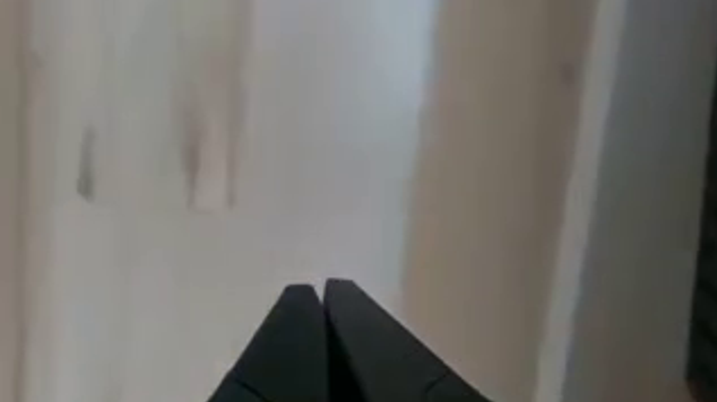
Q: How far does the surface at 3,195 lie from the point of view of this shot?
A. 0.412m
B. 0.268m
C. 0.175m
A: C
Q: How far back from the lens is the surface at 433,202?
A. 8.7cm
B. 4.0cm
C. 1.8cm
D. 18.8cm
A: D
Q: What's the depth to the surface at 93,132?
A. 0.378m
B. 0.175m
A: B
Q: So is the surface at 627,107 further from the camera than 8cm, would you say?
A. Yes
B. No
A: A
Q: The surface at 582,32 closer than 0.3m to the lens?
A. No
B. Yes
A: B
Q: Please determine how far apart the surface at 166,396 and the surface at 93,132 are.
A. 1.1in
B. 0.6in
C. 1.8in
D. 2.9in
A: D
